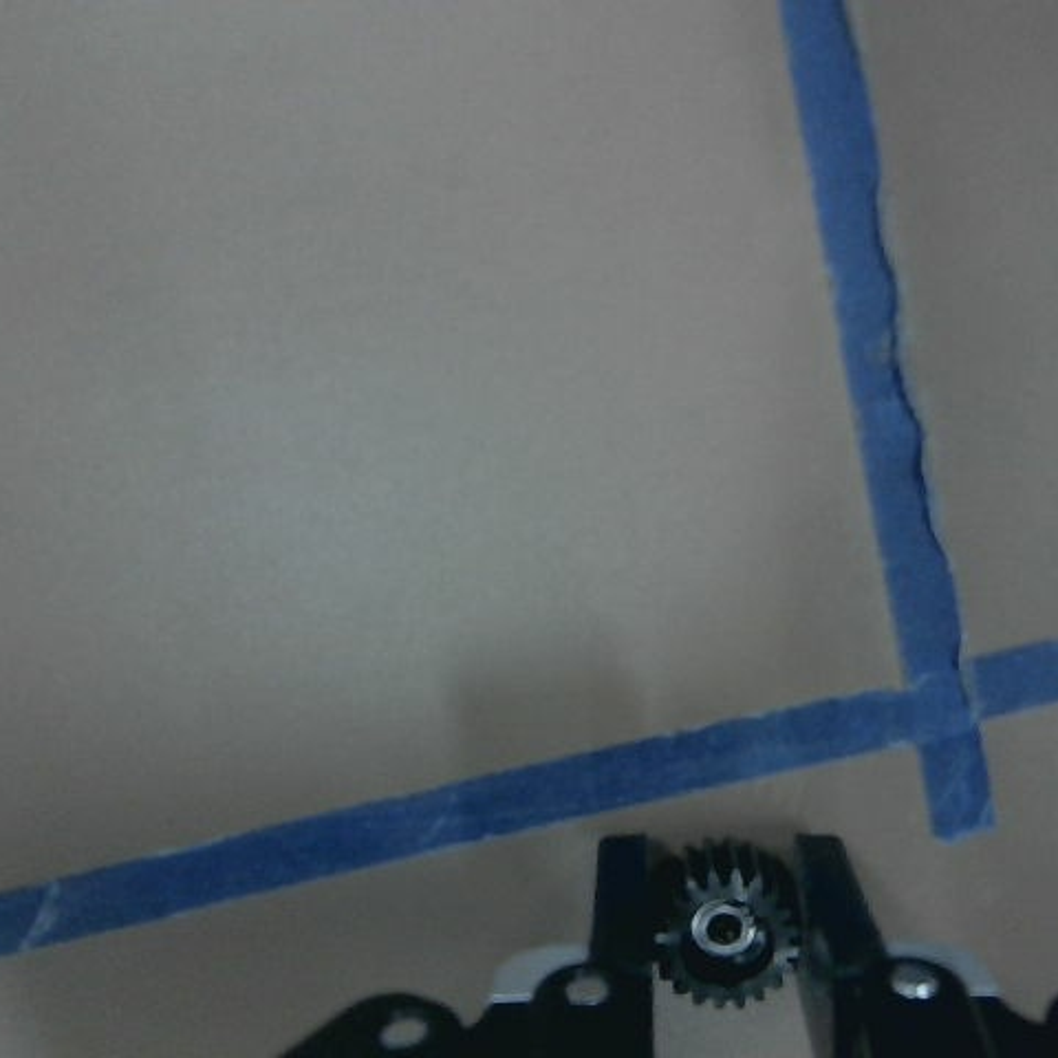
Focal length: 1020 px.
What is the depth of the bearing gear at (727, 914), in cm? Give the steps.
Physical size: about 2.2 cm
Opposite edges: (727, 843), (727, 1001)
Apparent size = 1001 - 843 = 158 px
Depth = focal length * physical size / apparent size = 1020 * 2.2 / 158 = 14.2 cm
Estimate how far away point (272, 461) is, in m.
0.14
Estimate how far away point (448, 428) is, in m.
0.14
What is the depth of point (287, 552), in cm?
14.6
